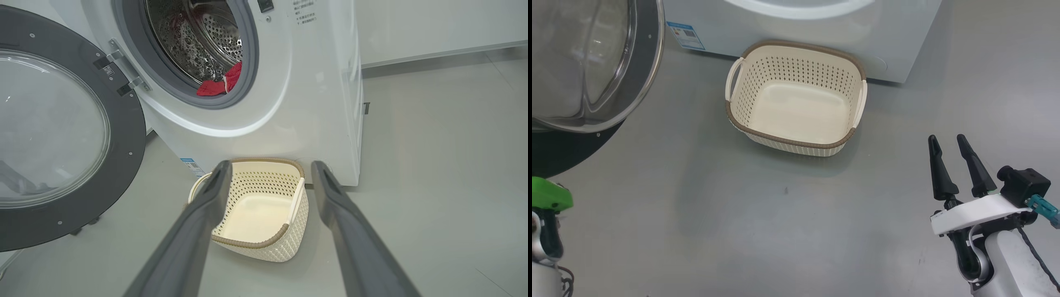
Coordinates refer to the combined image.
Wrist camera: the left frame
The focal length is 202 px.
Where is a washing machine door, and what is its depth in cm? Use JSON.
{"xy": [123, 135], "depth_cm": 49.4}
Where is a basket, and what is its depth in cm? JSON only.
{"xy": [256, 244], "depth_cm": 39.7}
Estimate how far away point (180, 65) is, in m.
0.563
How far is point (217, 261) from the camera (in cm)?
54.9
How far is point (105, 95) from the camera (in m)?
0.459
